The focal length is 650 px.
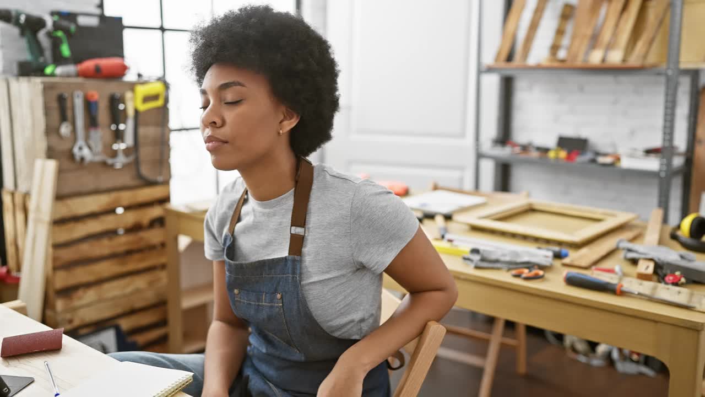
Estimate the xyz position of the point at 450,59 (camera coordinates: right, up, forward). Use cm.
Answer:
(63, 90, 423)

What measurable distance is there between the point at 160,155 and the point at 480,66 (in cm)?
209

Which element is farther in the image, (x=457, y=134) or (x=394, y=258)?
(x=457, y=134)

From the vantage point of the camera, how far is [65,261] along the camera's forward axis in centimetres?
261

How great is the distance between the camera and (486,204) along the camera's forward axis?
106 inches

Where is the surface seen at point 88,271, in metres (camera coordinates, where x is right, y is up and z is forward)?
(-1.09, -0.30, 2.69)

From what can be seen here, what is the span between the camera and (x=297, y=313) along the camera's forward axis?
4.56ft

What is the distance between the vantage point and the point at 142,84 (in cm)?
279

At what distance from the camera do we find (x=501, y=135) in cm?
432

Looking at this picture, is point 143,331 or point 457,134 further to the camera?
point 457,134

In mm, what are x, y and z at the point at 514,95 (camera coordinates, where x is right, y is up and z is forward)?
(1069, 677, 4312)

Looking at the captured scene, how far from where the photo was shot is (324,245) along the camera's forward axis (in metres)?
1.38

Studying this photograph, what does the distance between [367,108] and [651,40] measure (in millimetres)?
1813

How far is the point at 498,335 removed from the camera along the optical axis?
274cm

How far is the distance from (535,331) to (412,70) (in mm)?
1834

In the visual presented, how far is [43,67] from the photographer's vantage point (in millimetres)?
2648

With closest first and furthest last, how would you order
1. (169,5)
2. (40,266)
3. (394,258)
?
(394,258) → (40,266) → (169,5)

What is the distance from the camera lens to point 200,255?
318 centimetres

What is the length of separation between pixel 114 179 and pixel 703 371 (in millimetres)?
2241

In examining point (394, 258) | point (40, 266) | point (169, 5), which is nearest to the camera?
point (394, 258)

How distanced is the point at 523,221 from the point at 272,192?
49.6 inches

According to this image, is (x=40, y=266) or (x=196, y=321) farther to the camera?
(x=196, y=321)

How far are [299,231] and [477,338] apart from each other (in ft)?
5.83
